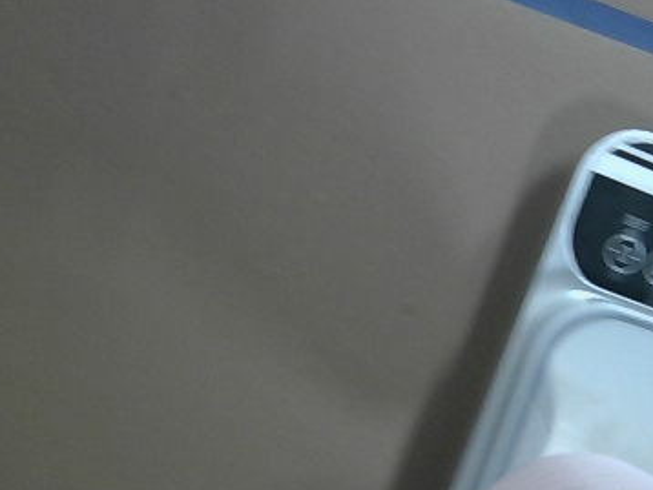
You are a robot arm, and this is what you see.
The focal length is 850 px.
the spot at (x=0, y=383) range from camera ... 10.5 inches.
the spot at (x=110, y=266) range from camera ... 10.5 inches.
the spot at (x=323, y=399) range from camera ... 10.8 inches.
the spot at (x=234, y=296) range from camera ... 10.6 inches.
